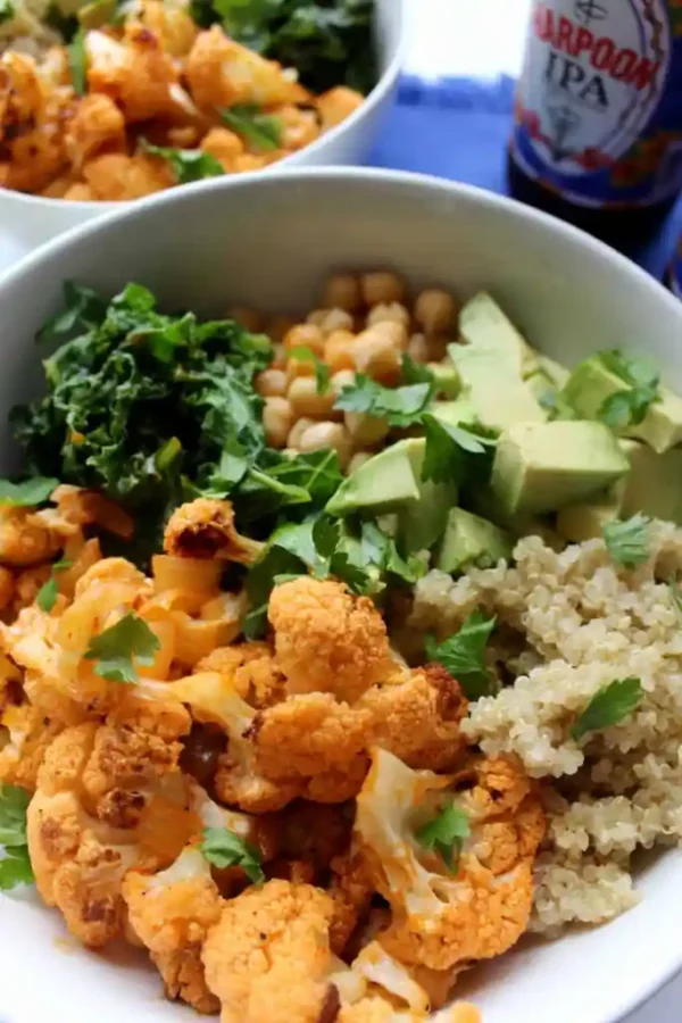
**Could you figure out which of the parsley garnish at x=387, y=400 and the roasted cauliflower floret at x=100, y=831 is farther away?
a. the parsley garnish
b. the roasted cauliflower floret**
a

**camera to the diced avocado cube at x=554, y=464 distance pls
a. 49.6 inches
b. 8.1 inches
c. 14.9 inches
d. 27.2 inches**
c

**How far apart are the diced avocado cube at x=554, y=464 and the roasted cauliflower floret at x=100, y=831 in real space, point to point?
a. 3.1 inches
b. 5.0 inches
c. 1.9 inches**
b

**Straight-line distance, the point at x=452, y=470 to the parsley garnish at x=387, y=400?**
1.0 inches

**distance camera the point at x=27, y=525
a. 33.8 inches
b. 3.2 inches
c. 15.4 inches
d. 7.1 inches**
c

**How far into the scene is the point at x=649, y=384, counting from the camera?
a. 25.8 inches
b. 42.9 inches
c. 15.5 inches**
c

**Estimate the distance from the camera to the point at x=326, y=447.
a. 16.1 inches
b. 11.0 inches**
a

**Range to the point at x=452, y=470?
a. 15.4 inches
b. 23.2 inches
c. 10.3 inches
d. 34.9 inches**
a

